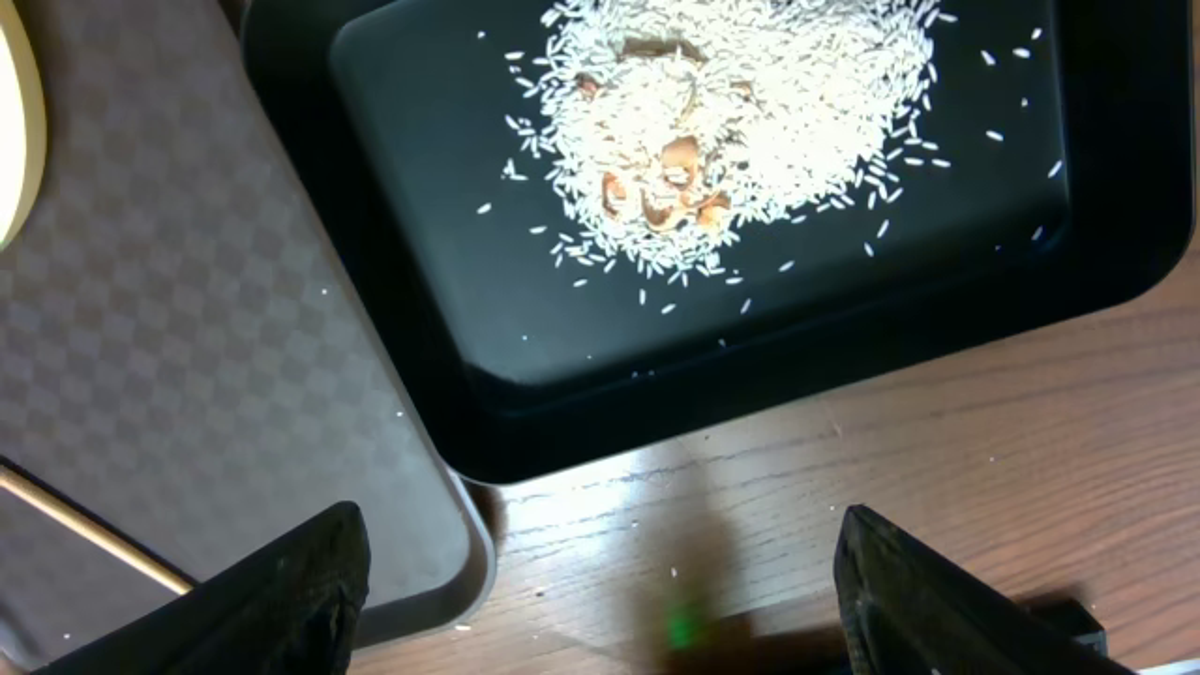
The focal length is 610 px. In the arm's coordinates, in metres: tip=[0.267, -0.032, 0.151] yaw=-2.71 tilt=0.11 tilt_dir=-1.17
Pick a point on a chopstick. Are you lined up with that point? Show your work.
Chopstick: at (57, 505)
Spot straight below the gripper: (595, 296)
Error right in the picture ~ -0.261 m
Error up in the picture ~ -0.106 m
Picture right, in the arm's axes = (cos(yaw), sin(yaw)) = (cos(-2.71), sin(-2.71)) = (-0.908, -0.418)
Picture up, in the arm's axes = (-sin(yaw), cos(yaw)) = (0.418, -0.908)
Move = error right * picture right + error up * picture up = -0.261 * (-0.908, -0.418) + (-0.106) * (0.418, -0.908) = (0.193, 0.205) m
Target = tip + move = (0.267, -0.032) + (0.193, 0.205) = (0.460, 0.173) m
Distance to move = sqrt(0.193**2 + 0.205**2) = 0.282 m
Lined up (within 0.02 m)? 0.282 >= 0.02, so no
